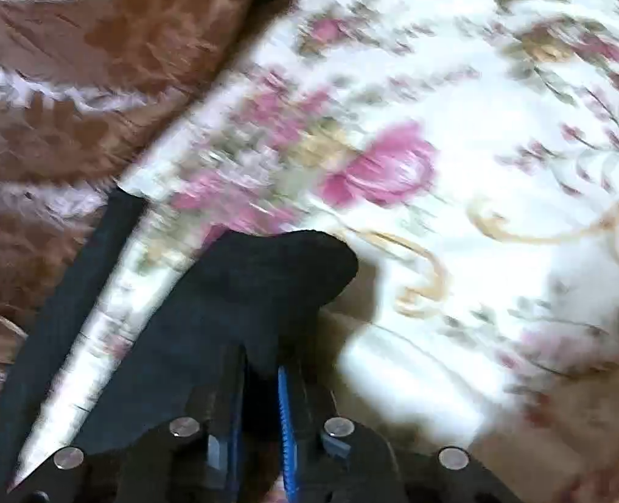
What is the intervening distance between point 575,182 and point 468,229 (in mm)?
49

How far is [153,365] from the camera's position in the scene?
19.5cm

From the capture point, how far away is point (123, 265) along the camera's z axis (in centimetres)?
34.6

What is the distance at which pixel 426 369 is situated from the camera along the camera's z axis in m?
0.12

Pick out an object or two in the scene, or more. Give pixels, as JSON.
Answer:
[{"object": "pants", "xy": [268, 279]}]

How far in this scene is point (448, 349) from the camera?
4.61 inches

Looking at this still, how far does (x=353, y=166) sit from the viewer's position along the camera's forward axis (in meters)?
0.20

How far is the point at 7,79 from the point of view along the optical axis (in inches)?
13.01

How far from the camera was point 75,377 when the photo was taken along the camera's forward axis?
29.7 centimetres

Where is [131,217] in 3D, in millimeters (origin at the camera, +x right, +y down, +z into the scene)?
(-195, -38, 378)

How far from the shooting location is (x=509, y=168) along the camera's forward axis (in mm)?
135

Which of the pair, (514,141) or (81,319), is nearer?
(514,141)

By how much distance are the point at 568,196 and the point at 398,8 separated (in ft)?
0.76

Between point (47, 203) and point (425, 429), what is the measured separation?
2.009ft

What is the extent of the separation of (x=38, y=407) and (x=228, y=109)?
397mm

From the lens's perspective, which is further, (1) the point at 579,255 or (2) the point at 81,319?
(2) the point at 81,319

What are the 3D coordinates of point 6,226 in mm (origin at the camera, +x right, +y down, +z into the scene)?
(-444, -38, 421)

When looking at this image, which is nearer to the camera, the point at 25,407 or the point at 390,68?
the point at 390,68
